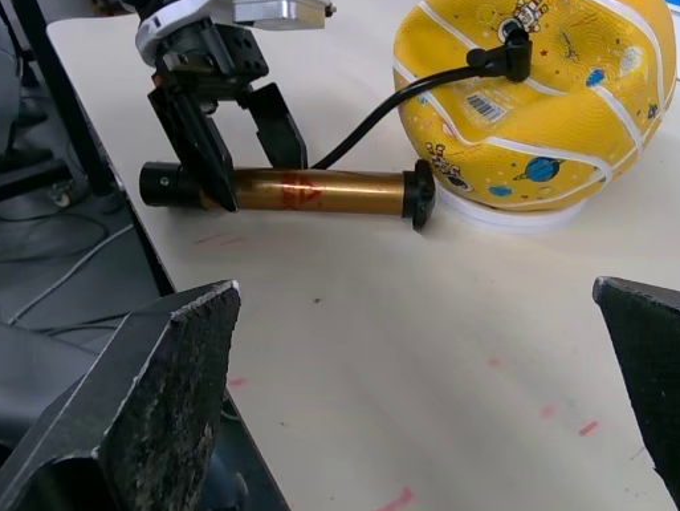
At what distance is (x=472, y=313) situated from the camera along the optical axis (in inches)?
11.40

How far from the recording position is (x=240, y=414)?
0.823 ft

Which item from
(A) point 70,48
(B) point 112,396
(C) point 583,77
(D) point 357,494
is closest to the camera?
(B) point 112,396

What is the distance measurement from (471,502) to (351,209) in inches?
7.56

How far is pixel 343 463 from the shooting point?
0.229 metres

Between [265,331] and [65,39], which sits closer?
[265,331]

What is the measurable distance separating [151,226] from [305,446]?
19.6 cm

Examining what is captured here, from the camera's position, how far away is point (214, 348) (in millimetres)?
90

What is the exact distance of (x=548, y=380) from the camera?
0.255m

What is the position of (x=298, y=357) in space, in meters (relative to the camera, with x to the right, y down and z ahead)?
(-0.021, 0.053, 0.273)

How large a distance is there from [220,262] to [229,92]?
105 mm

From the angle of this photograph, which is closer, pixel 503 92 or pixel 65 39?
pixel 503 92

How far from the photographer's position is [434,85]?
31.1cm

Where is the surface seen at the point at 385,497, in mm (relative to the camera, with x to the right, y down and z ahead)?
(19, 102, 217)

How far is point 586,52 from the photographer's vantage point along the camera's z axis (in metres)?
0.283

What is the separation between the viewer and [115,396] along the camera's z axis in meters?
0.062

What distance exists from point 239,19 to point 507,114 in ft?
0.523

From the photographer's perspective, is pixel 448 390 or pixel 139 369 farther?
pixel 448 390

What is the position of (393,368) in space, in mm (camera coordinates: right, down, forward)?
(27, 58, 265)

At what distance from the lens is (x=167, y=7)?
0.280 m

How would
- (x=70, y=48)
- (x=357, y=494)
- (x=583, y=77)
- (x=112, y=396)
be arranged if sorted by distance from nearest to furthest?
(x=112, y=396) → (x=357, y=494) → (x=583, y=77) → (x=70, y=48)

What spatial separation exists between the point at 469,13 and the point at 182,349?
0.316 meters

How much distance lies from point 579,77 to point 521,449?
0.667ft
